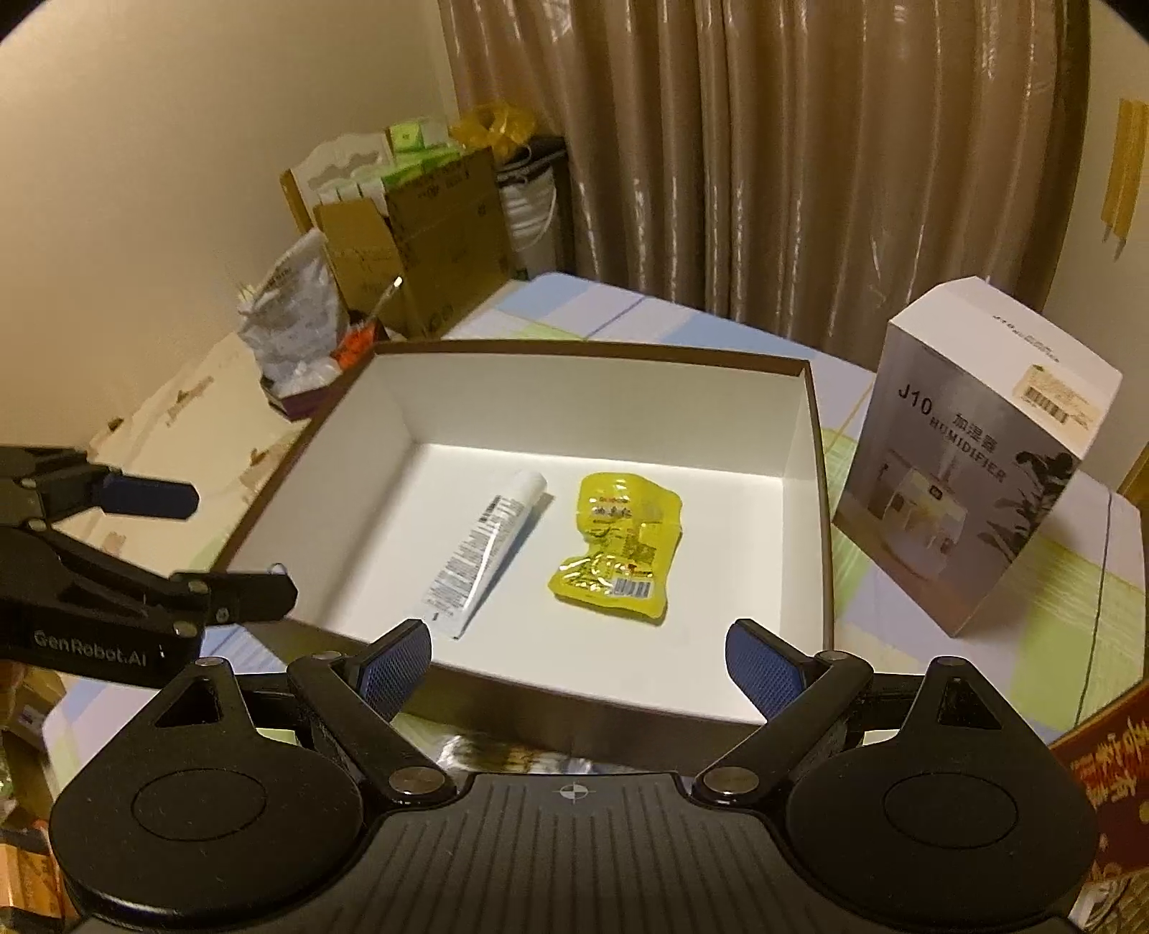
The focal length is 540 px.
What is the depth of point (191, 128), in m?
0.967
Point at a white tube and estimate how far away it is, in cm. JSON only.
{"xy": [483, 554], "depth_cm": 38.4}
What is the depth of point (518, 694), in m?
0.218
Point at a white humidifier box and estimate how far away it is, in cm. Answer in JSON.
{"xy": [977, 460], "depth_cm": 23.2}
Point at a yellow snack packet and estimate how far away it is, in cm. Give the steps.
Position in the image: (618, 547)
Endpoints: (579, 531), (673, 559)
Size in the image = √((673 − 579)² + (559 − 531)²) = 98 px
True size ≈ 7.1 cm
Depth = focal length × true size ÷ size in the image = 540 × 7.1 ÷ 98 = 39.1 cm
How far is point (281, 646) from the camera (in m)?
0.292
